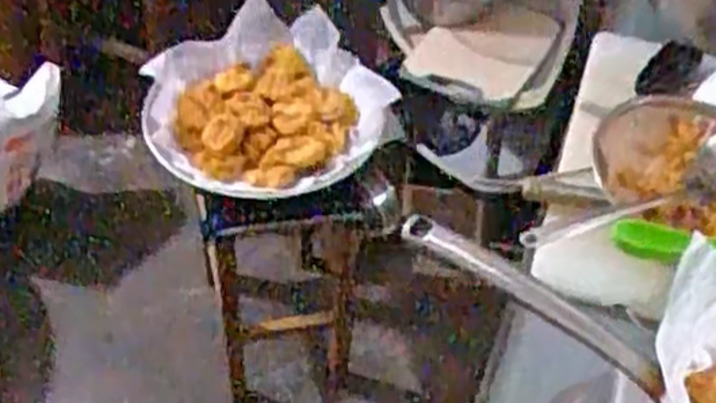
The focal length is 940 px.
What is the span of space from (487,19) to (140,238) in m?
0.848

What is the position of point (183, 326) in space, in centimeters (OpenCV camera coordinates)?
(-35.6, 25.5, 188.8)

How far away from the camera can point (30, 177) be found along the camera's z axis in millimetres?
1867

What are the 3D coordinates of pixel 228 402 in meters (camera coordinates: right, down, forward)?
(-0.254, 0.392, 1.808)

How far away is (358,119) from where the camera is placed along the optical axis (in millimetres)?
1429

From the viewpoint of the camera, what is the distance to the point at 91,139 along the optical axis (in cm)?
219.5

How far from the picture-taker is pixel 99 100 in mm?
2095

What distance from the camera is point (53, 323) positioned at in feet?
6.282

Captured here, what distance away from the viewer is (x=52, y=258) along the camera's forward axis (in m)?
1.934

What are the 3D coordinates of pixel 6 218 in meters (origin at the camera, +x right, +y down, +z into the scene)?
(-0.729, 0.035, 1.903)

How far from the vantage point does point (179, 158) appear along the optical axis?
4.283ft

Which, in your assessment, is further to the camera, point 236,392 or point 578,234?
point 236,392

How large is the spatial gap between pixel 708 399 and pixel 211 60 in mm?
1053

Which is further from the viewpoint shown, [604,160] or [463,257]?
[604,160]

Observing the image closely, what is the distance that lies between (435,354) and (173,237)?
23.44 inches

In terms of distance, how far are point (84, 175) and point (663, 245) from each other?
5.435 ft

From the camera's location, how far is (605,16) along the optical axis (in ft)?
5.424

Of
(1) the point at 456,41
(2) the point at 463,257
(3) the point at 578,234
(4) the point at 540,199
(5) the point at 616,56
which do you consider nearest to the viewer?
(2) the point at 463,257

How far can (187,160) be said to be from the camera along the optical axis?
1305 millimetres

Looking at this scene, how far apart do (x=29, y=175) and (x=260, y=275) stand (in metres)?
0.514

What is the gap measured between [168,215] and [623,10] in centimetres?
100.7

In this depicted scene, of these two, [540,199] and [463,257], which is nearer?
[463,257]

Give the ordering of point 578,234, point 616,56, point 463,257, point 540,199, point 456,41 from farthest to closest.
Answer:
point 456,41
point 616,56
point 540,199
point 578,234
point 463,257
